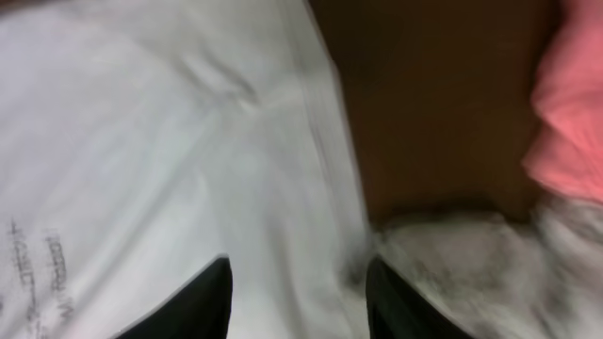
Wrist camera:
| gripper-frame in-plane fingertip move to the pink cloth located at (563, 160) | right by 0.224 metres, down by 0.029 metres |
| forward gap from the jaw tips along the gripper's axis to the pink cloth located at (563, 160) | 0.166 metres |
